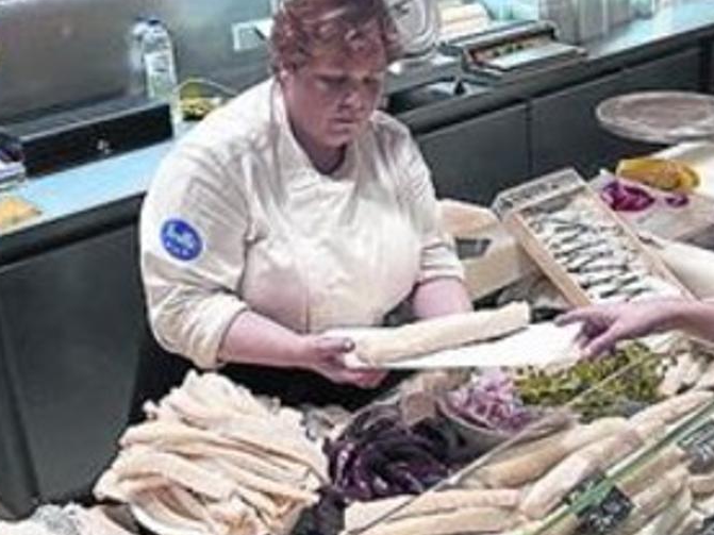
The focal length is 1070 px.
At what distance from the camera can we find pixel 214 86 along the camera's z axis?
348 cm

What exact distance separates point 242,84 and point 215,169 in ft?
6.27

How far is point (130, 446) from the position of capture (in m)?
1.29

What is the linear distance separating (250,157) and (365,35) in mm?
274

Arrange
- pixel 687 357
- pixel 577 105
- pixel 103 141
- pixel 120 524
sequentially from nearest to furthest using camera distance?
pixel 120 524
pixel 687 357
pixel 103 141
pixel 577 105

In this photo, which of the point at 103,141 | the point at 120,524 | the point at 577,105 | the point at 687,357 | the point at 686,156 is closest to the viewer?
the point at 120,524

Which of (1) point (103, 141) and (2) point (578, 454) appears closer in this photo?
(2) point (578, 454)

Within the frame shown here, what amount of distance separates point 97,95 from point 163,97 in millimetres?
201

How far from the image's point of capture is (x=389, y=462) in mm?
1359

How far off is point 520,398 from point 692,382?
0.82ft

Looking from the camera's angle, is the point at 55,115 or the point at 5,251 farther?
the point at 55,115

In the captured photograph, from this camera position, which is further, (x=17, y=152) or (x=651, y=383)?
(x=17, y=152)

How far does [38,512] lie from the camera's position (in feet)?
4.48

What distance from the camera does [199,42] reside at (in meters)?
3.46

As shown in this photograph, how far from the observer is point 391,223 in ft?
6.20

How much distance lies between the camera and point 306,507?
1.23 metres

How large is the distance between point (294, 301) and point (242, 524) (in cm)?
67

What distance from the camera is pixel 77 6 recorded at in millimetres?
3133

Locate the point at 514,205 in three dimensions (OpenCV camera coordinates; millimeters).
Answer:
(290, -114, 1981)

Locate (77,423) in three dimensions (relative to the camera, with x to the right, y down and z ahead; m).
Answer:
(-0.74, 0.41, 2.83)

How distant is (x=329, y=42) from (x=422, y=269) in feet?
1.52

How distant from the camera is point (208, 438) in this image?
49.5 inches

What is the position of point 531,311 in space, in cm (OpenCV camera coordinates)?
(29, 7, 177)
